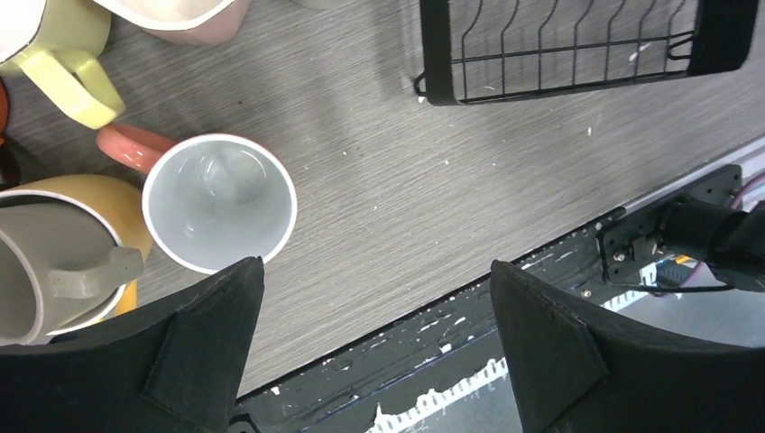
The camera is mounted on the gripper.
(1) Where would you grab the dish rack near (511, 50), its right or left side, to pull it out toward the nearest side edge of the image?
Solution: right
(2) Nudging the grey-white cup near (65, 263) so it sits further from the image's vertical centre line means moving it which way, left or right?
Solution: left
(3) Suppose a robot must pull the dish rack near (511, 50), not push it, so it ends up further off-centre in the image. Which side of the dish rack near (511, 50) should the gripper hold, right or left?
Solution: right
